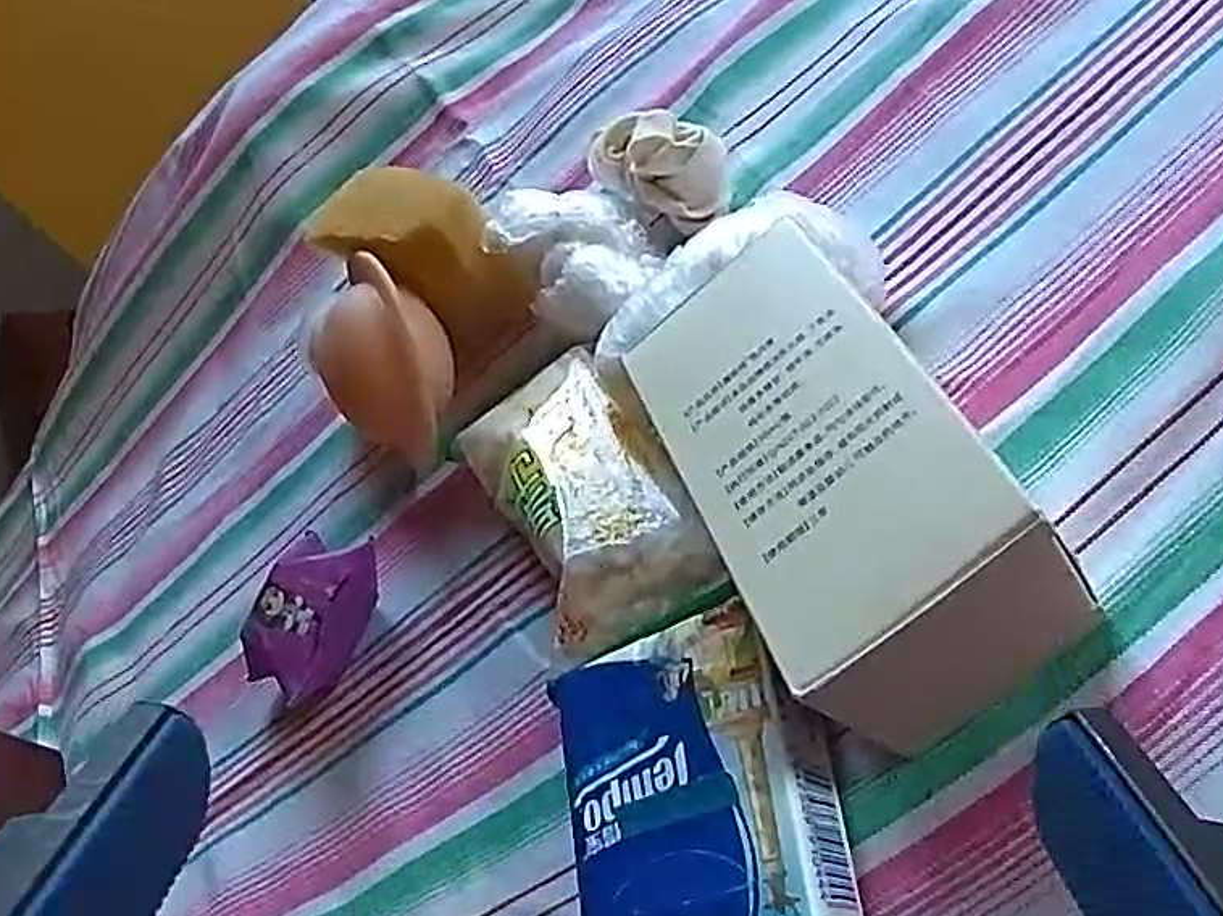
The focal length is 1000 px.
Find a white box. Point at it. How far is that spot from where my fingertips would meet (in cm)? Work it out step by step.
Where the fingertips would meet: pixel (627, 691), depth ≈ 12.9 cm
White box: pixel (889, 560), depth ≈ 15.6 cm
Forward = object depth - fingertip depth = 15.6 - 12.9 = 2.7 cm
Right of the fingertips ≈ 4.3 cm
Down from the fingertips ≈ -1.3 cm
Total distance = sqrt(forward^2 + right^2 + down^2) = sqrt(2.7^2 + 4.3^2 + (-1.3)^2) = 5.2 cm
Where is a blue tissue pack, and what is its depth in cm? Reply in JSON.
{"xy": [710, 852], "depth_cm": 17.5}
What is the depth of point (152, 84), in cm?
86.9
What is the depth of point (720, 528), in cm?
18.2
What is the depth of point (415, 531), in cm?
31.9
